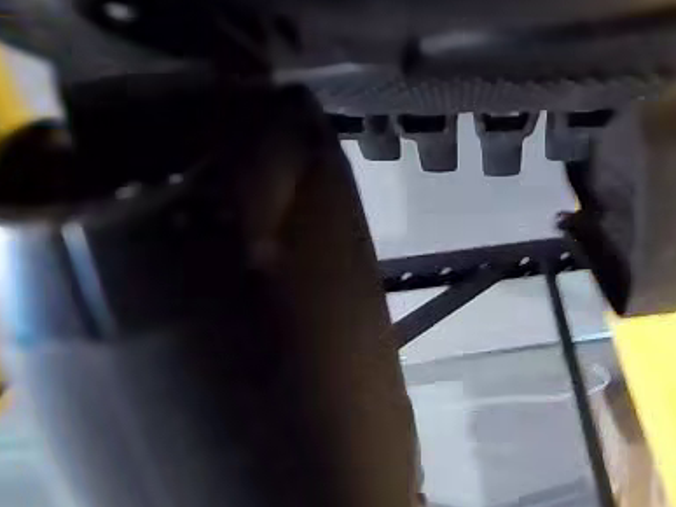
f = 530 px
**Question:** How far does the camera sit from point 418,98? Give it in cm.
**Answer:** It's 7.1 cm away.

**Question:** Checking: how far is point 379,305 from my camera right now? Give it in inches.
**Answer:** I'd estimate 3.0 in.

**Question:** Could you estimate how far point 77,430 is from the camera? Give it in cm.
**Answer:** The camera is 5.3 cm from point 77,430.

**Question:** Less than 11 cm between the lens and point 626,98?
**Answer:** yes

